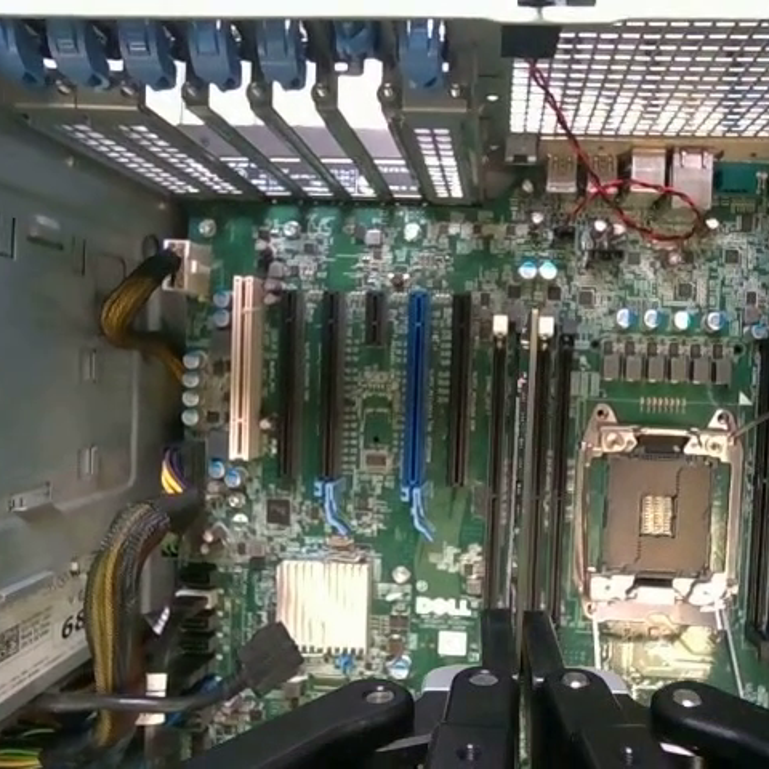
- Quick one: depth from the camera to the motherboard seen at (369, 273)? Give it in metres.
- 0.304 m
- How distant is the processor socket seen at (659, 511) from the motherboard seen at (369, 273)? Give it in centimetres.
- 17.9 cm
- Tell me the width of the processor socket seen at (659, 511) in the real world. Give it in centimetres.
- 7.8 cm
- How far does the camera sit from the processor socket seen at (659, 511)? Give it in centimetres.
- 29.9 cm
